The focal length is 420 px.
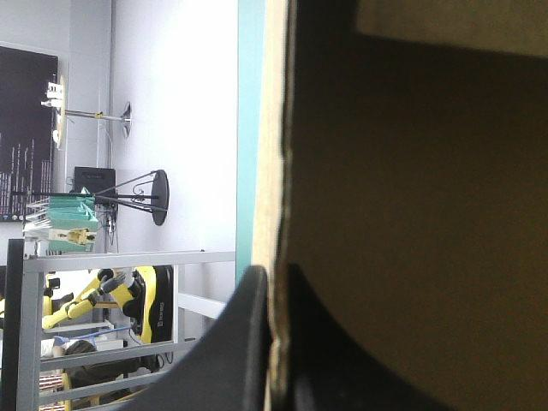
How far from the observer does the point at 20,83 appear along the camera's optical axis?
4003 millimetres

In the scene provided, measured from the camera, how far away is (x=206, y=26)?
8.482ft

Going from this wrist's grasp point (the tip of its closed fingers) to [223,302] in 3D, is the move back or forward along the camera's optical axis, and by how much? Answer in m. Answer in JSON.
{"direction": "forward", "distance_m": 2.061}

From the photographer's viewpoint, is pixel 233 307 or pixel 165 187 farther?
pixel 165 187

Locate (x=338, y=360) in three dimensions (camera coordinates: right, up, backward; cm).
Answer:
(1.1, -3.0, -7.2)

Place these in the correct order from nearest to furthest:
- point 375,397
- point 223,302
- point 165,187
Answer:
1. point 375,397
2. point 223,302
3. point 165,187

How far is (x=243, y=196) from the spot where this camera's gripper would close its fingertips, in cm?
43.7

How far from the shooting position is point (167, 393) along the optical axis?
0.062m

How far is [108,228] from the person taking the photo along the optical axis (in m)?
4.245

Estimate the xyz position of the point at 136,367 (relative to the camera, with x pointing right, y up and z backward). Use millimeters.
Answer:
(-890, -1219, -2833)

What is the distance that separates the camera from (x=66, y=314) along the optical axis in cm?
268.4

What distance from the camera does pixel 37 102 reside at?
405.3cm

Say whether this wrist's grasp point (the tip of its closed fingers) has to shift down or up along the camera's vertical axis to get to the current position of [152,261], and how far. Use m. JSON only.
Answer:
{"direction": "down", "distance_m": 0.272}

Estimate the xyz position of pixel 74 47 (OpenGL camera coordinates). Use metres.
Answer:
(-1.961, 1.364, -4.262)

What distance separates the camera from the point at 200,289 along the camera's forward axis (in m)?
2.486

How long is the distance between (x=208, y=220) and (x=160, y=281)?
671 mm

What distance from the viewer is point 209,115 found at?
2.486 meters

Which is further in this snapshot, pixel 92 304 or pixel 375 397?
pixel 92 304

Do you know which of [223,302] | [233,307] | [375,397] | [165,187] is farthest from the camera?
[165,187]

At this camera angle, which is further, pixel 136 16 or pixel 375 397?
pixel 136 16

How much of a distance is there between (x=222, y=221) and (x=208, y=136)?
1.752 feet

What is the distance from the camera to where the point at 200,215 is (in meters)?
2.534

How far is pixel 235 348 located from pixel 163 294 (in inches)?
113.51

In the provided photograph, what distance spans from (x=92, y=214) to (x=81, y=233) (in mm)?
147

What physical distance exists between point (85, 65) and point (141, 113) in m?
1.141

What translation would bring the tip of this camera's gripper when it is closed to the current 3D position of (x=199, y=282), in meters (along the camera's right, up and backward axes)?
(-0.428, -0.551, -2.396)

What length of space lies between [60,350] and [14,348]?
161.1cm
